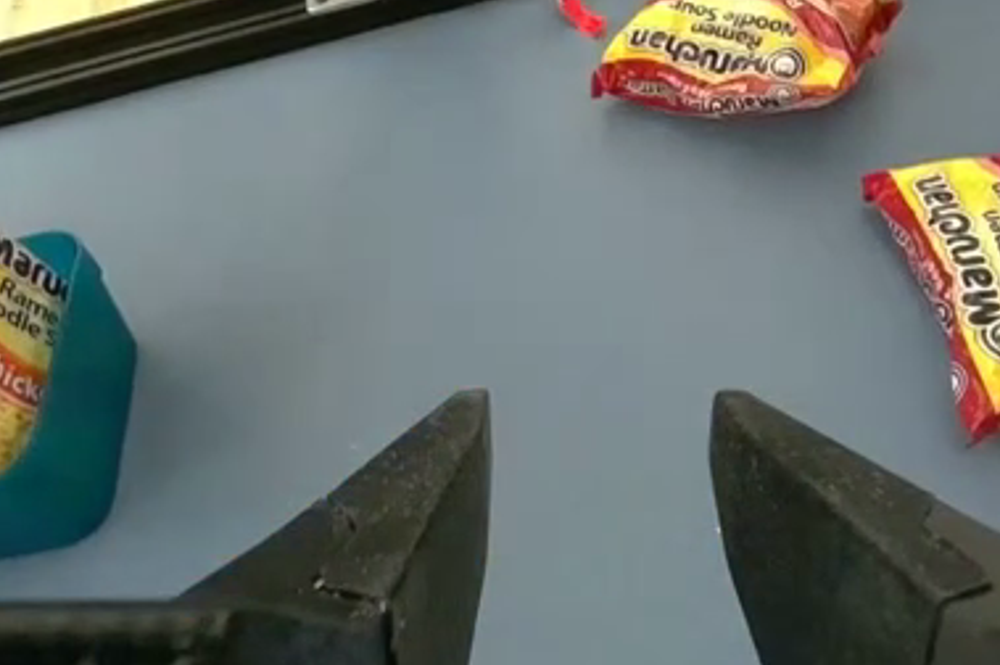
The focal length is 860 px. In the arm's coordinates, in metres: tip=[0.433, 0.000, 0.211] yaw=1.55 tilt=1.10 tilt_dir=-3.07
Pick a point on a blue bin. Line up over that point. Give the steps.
Blue bin: pixel (32, 468)
Spot straight below the gripper: below the image
Error right in the image ~ -0.217 m
Error up in the image ~ 0.097 m
Image right, in the arm's axes = (cos(yaw), sin(yaw)) = (cos(1.55), sin(1.55)) = (0.021, 1.000)
Image up, in the arm's axes = (-sin(yaw), cos(yaw)) = (-1.000, 0.021)
Move = error right * image right + error up * image up = -0.217 * (0.021, 1.000) + 0.097 * (-1.000, 0.021) = (-0.102, -0.215) m
Goal = tip + move = (0.433, 0.000) + (-0.102, -0.215) = (0.331, -0.215) m
Length of the move = sqrt((-0.102)**2 + (-0.215)**2) = 0.238 m
Lined up before moving (within 0.02 m)? 0.238 >= 0.02, so no
